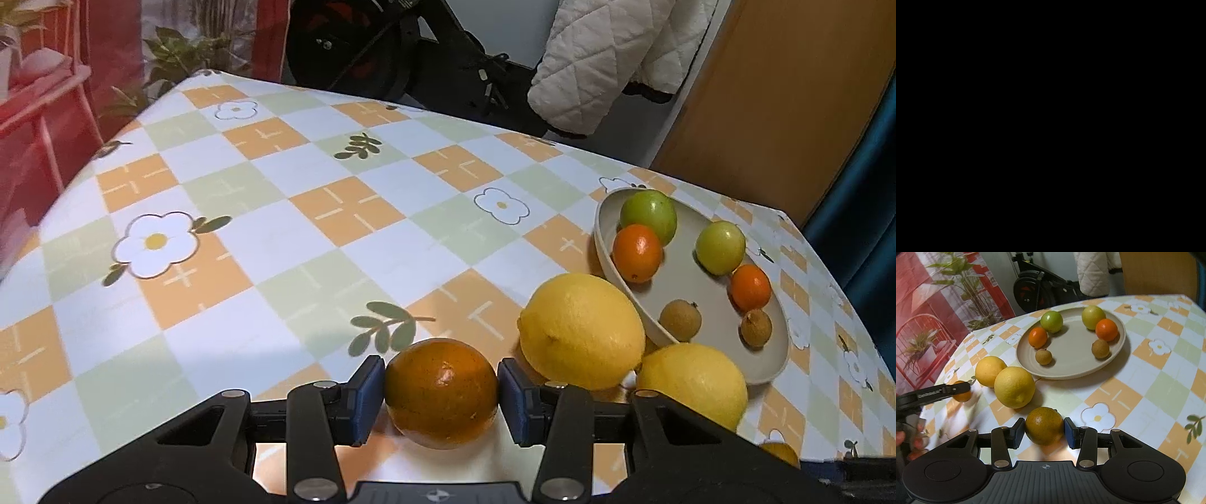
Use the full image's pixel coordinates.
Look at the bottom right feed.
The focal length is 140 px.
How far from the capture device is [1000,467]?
0.054 m

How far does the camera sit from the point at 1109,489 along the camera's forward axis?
0.039 m

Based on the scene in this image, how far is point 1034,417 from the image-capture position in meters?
0.130

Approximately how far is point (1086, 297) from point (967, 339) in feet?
2.628

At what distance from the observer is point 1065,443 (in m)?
0.158

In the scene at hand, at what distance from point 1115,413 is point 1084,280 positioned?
706 mm

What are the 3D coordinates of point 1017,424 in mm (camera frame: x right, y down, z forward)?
(-24, 32, 122)

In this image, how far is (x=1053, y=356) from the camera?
246 millimetres

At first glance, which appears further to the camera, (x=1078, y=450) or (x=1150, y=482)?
(x=1078, y=450)

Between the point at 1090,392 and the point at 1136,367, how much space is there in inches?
3.15

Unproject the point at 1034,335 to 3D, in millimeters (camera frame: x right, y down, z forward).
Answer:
(-18, -94, 253)

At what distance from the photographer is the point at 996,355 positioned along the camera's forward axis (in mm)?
328

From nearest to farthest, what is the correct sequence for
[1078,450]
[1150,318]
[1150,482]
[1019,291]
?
[1150,482] → [1078,450] → [1150,318] → [1019,291]

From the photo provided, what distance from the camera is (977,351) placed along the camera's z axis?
1.279ft

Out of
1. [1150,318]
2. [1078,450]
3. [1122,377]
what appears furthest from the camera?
[1150,318]

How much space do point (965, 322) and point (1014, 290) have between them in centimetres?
63.3

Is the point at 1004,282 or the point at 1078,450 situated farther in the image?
the point at 1004,282

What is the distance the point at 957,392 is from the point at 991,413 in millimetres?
71

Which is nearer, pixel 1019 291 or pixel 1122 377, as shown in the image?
pixel 1122 377

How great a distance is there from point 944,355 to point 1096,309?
0.926 meters

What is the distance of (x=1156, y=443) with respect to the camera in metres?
0.113

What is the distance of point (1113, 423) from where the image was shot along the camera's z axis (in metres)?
0.149

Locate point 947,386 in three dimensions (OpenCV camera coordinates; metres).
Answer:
(-0.150, -0.001, 0.188)
